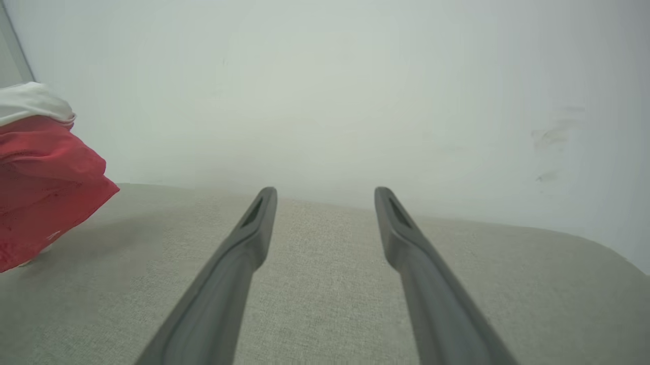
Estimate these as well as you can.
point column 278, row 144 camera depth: 64cm
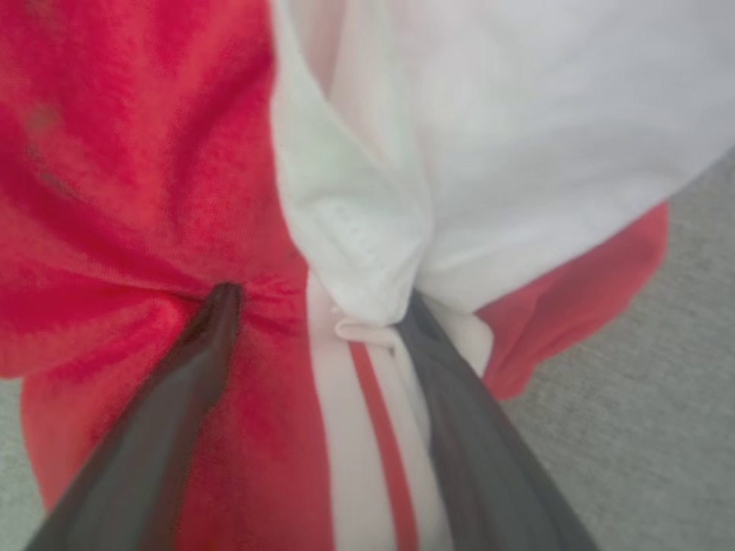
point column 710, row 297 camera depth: 9cm
